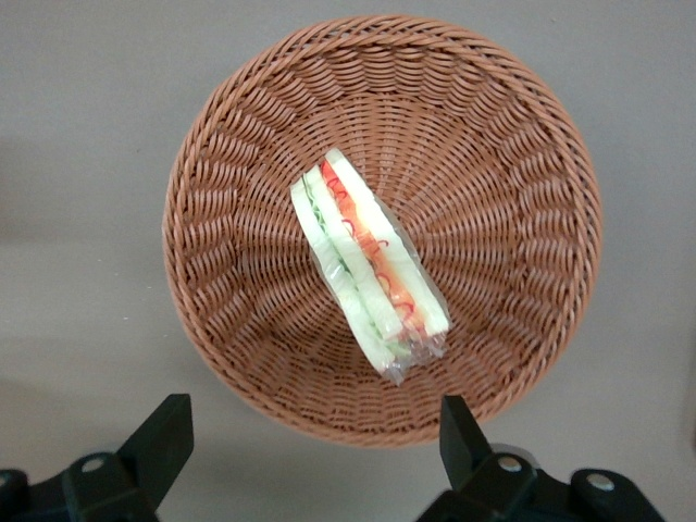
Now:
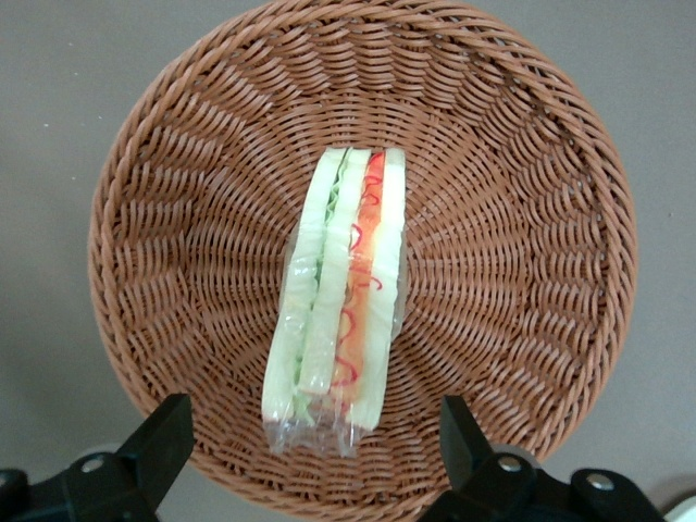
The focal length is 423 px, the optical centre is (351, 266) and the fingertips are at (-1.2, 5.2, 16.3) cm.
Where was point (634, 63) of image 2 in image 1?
out of view
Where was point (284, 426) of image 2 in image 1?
[394, 366]
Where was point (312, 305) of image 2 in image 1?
[355, 287]
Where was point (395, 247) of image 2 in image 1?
[381, 217]
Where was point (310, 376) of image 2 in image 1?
[384, 327]
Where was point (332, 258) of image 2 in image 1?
[345, 250]
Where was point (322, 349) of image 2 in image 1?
[378, 307]
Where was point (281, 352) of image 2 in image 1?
[359, 328]
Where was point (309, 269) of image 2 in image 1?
[337, 268]
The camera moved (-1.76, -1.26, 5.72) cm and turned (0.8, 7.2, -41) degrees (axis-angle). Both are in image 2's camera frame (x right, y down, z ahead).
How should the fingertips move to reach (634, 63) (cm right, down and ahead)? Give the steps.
Same point in image 1: out of view, so can't triangulate
Estimated depth ≈ 25.3 cm
Right of the camera ≈ 17.1 cm
Down from the camera ≈ -12.2 cm
Offset = (right, down, depth) - fingertips = (17.1, -12.2, 25.3) - (-1.2, 5.2, 16.3) = (18.3, -17.4, 9.0) cm
Between the fingers? no
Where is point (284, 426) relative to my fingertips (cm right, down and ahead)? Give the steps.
Same point in image 1: (394, 366)
Lens distortion: small
With the camera's turn undone = (394, 366) rotated by (-0.8, -7.2, 41) degrees = (266, 358)
Parallax in y = 358 - 426 = -68 px
Pixels from centre = 358 - 266 = 92 px
Depth = (focal length * move down - pixels from centre * move ahead) / parallax = (423 * (-1.26) - 92 * 5.72) / (-68) = (-532.98 - 526.24) / (-68) = -1059.22 / (-68) = 15.6 cm
Right of the camera = (x - centre x) * depth / focal length = (284 - 351) * 15.6 / 423 = -2.5 cm
Down from the camera = (y - centre y) * depth / focal length = (426 - 266) * 15.6 / 423 = 5.9 cm
Offset = (right, down, depth) - fingertips = (-2.5, 5.9, 15.6) - (-1.2, 5.2, 16.3) = (-1.3, 0.7, -0.7) cm
Between the fingers? yes
